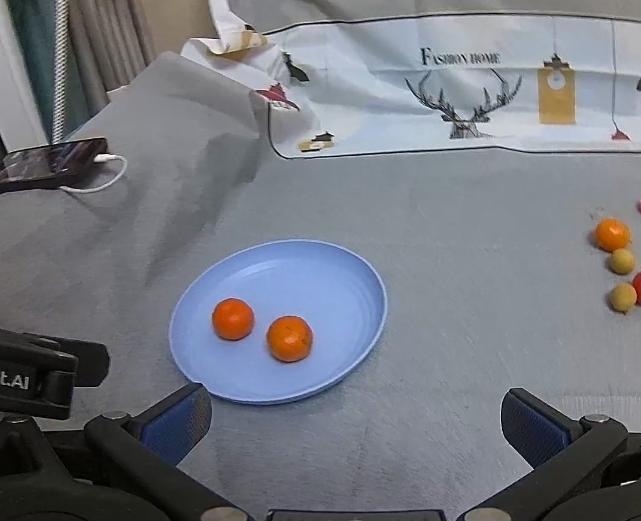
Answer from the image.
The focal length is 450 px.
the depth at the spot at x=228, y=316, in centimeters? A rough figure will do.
approximately 39 cm
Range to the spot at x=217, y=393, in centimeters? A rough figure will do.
approximately 34 cm
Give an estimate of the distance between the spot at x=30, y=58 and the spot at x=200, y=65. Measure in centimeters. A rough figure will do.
approximately 66 cm
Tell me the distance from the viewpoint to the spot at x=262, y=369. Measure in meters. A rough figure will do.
approximately 0.37 m
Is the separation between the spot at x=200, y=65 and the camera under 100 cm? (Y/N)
Y
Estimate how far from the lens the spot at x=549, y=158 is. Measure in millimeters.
approximately 557 mm
